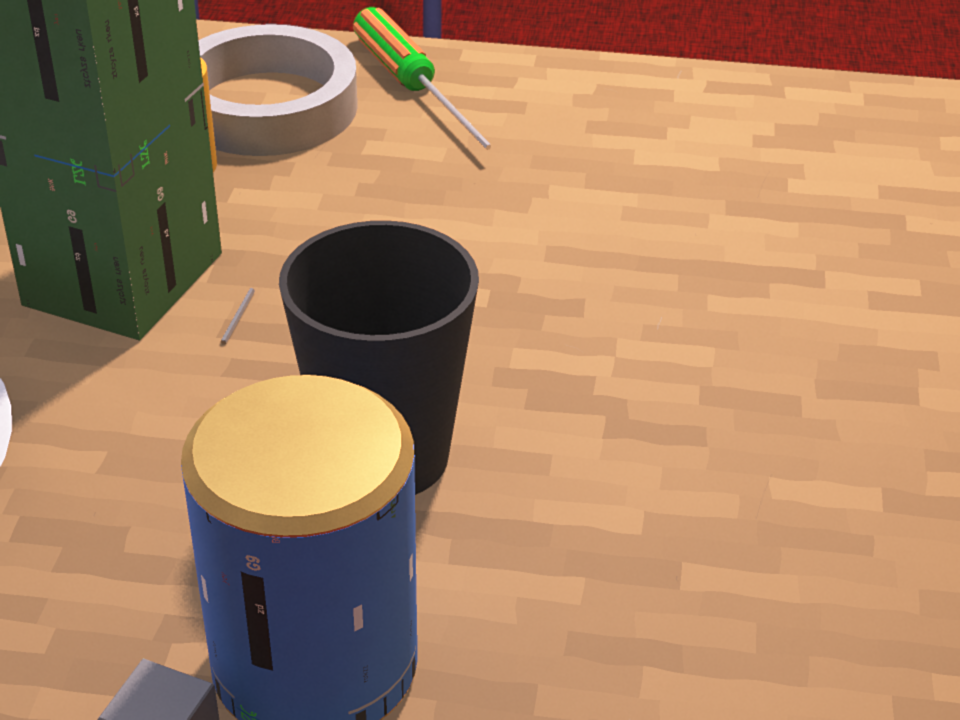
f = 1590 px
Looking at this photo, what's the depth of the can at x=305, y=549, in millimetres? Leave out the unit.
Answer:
484
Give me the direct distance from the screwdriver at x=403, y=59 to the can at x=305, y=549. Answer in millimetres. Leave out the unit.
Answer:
455
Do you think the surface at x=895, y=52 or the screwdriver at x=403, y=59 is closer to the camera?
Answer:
screwdriver at x=403, y=59
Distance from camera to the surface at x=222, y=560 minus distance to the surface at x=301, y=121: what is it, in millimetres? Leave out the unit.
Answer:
-332
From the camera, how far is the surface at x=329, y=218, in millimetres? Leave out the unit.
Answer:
793
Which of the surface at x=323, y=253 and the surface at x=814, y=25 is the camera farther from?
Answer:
surface at x=814, y=25
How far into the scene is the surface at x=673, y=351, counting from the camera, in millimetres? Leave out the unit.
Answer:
717
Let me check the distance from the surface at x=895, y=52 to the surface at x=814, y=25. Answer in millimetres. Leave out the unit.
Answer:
151
